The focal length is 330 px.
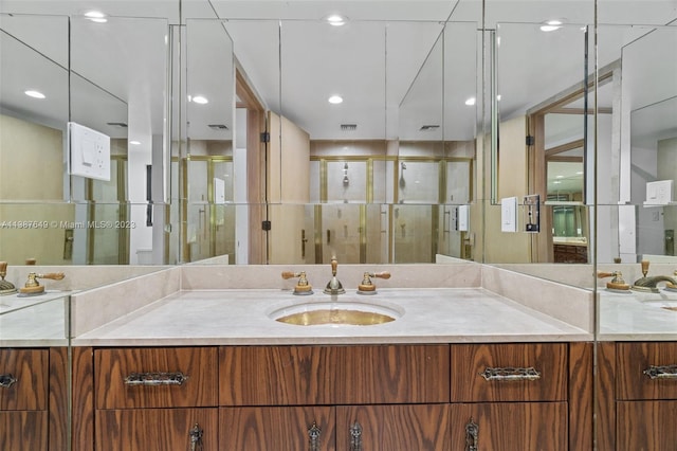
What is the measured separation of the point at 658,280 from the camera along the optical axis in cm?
96

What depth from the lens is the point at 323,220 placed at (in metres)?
1.63

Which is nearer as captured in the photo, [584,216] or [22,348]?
[22,348]

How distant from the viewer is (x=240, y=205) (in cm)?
164

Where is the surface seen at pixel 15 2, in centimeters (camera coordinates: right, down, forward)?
(-82, -57, 85)

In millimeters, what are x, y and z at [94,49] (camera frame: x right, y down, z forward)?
(-750, -542, 1021)

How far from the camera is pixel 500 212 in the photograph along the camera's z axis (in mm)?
1548

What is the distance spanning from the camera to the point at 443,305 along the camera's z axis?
1326 millimetres

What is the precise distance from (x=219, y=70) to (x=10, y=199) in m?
1.11

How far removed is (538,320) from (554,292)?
12cm

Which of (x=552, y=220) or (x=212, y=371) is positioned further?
(x=552, y=220)

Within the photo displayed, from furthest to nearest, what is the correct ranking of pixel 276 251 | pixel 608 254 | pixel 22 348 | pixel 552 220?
1. pixel 276 251
2. pixel 552 220
3. pixel 608 254
4. pixel 22 348

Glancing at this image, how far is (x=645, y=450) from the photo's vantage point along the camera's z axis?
96cm

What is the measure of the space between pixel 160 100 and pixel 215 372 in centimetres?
115

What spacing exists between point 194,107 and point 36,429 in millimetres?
1344

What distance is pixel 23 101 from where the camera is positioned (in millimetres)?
795

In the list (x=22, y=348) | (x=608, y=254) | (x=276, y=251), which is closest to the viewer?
(x=22, y=348)

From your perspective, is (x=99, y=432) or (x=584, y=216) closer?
(x=99, y=432)

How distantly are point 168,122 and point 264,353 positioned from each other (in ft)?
3.76

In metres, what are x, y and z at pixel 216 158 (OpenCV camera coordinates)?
(-0.61, -0.33, 1.65)

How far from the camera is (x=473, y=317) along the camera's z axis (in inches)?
45.5

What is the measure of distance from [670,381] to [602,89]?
2.89 feet

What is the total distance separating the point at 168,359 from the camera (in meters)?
0.94
